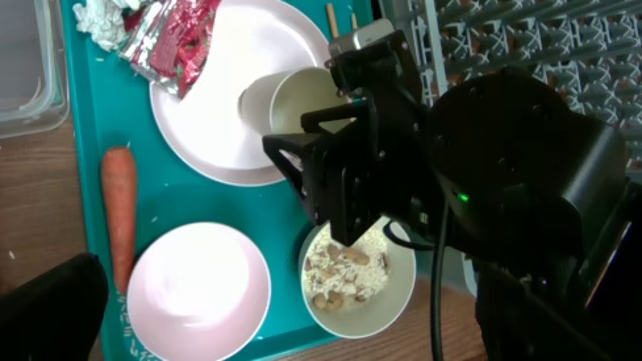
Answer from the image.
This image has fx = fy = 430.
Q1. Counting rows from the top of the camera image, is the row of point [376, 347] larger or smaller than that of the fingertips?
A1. larger

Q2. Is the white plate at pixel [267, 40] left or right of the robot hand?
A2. left

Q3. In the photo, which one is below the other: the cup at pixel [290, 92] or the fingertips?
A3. the fingertips

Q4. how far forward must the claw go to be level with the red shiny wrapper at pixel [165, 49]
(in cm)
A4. 28.7 centimetres

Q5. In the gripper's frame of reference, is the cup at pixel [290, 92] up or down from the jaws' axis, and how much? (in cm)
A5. down 5.6 centimetres

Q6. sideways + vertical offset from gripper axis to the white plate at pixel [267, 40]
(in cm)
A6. left 2.6 centimetres, then down 4.2 centimetres

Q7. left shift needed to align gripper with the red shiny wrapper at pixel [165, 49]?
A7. yes

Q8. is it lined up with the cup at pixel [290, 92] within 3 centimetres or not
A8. no

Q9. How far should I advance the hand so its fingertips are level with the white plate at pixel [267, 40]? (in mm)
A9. 355 millimetres

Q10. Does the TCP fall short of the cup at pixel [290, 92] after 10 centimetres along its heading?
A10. yes

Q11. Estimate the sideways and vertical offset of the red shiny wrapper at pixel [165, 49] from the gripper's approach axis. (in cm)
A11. left 11.0 centimetres, then down 3.1 centimetres

